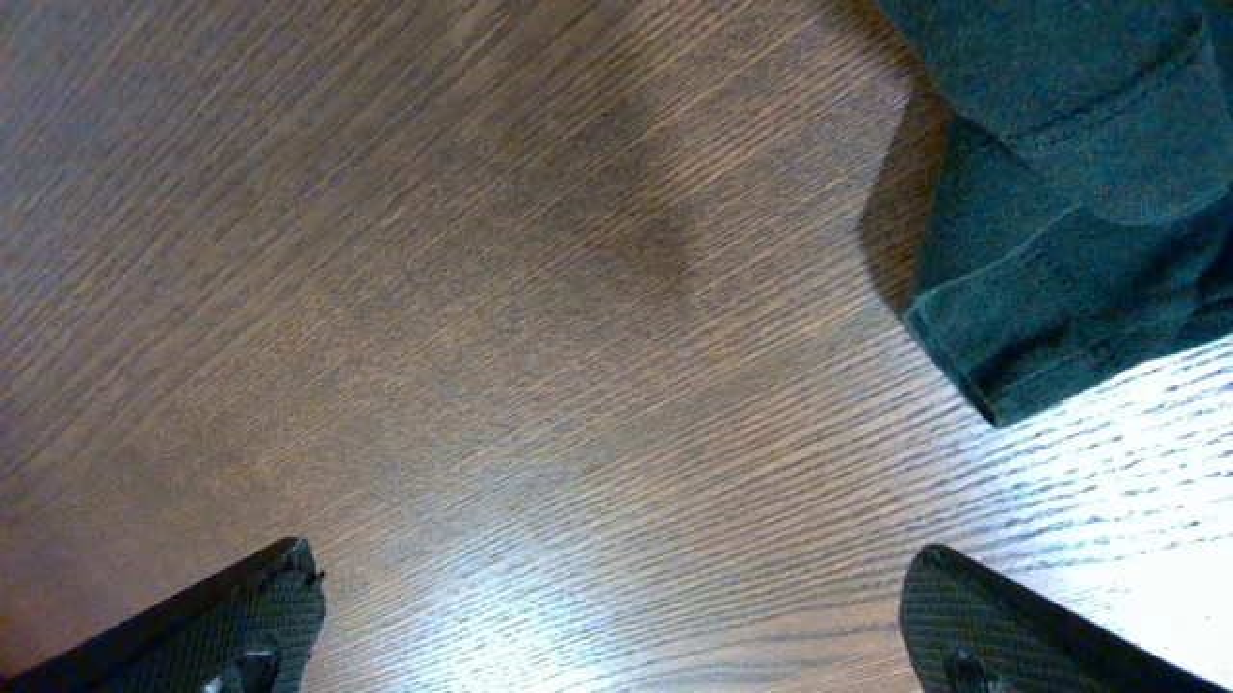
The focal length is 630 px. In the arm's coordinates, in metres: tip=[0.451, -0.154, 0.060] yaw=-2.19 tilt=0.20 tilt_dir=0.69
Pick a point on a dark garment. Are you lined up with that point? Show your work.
Dark garment: pixel (1075, 262)
Spot straight below the gripper: (661, 390)
Gap right in the picture: about 0.081 m
Gap up in the picture: about 0.038 m
Picture right, in the arm's axes = (cos(yaw), sin(yaw)) = (cos(-2.19), sin(-2.19)) = (-0.580, -0.814)
Picture up, in the arm's axes = (-sin(yaw), cos(yaw)) = (0.814, -0.580)
Move = gap right * picture right + gap up * picture up = 0.081 * (-0.580, -0.814) + 0.038 * (0.814, -0.580) = (-0.016, -0.088) m
New position = tip + move = (0.451, -0.154) + (-0.016, -0.088) = (0.435, -0.242) m
Length of the move = sqrt((-0.016)^2 + (-0.088)^2) = 0.089 m
Lined up (within 0.02 m)? 0.089 >= 0.02, so no
